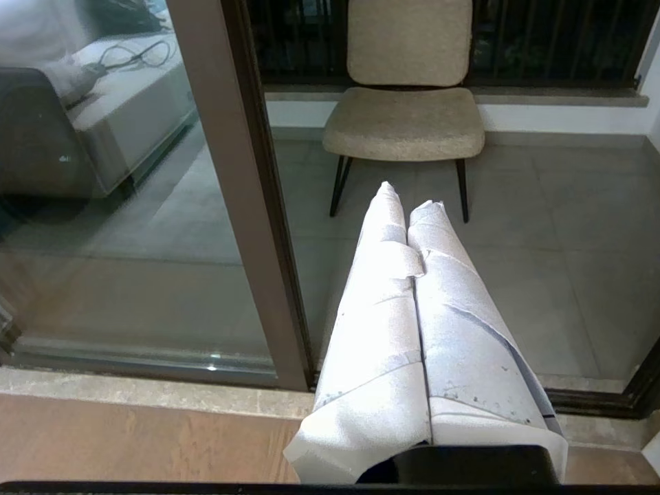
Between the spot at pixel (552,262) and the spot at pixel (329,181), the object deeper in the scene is the spot at pixel (329,181).
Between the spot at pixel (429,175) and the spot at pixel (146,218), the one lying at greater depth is the spot at pixel (429,175).
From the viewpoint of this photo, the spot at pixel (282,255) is 94.8 cm away.
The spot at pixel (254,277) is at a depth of 99.2 cm.
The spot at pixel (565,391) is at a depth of 118.8 cm.
